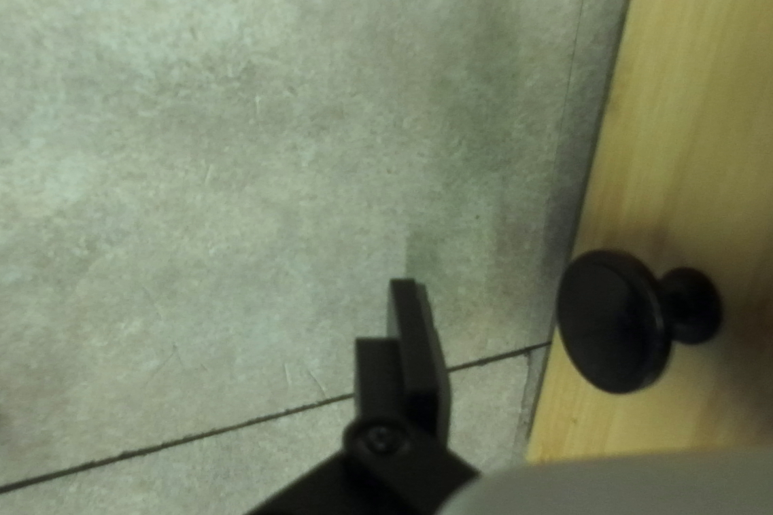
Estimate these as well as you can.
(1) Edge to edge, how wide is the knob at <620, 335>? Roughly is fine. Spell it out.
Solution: three centimetres
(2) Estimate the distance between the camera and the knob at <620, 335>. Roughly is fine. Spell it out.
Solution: seventeen centimetres
